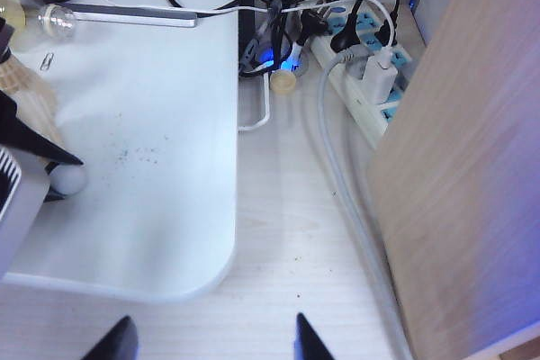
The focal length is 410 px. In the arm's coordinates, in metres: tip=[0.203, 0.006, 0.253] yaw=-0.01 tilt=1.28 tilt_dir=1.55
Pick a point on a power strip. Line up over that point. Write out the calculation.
Power strip: pixel (373, 117)
Spot straight below the gripper: below the image
Gap right in the image ≈ 0.134 m
Gap up in the image ≈ 0.295 m
Image right, in the arm's axes = (cos(yaw), sin(yaw)) = (cos(-0.01), sin(-0.01)) = (1.000, -0.010)
Image up, in the arm's axes = (-sin(yaw), cos(yaw)) = (0.010, 1.000)
Move = gap right × image right + gap up × image up = 0.134 × (1.000, -0.010) + 0.295 × (0.010, 1.000) = (0.137, 0.294) m
New position = tip + move = (0.203, 0.006) + (0.137, 0.294) = (0.340, 0.300) m
Length of the move = √(0.137² + 0.294²) = 0.324 m
Lined up already (within 0.02 m)? 0.324 ≥ 0.02, so no
